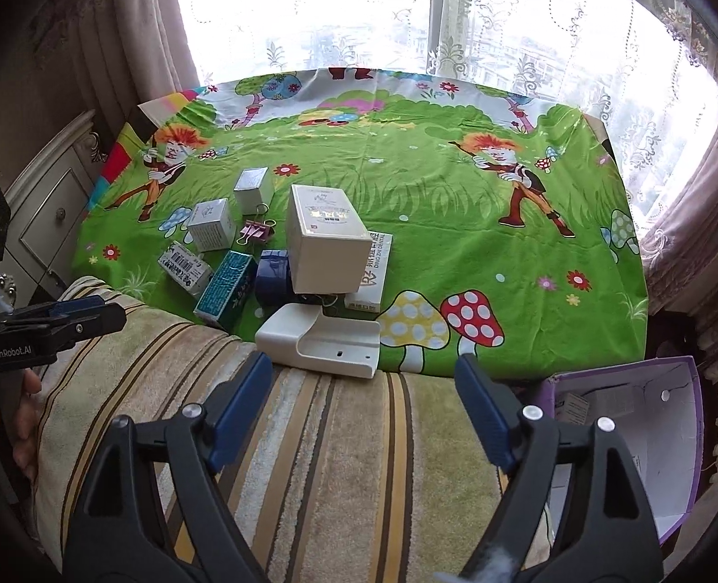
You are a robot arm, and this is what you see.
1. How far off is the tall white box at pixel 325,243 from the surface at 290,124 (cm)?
41.0 cm
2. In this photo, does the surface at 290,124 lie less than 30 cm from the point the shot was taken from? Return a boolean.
False
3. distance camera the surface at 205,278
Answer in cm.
24.0 cm
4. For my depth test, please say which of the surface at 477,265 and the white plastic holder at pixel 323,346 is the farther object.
The surface at 477,265
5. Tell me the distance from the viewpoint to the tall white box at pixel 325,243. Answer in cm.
18.5 cm
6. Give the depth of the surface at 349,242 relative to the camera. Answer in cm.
19.0 cm
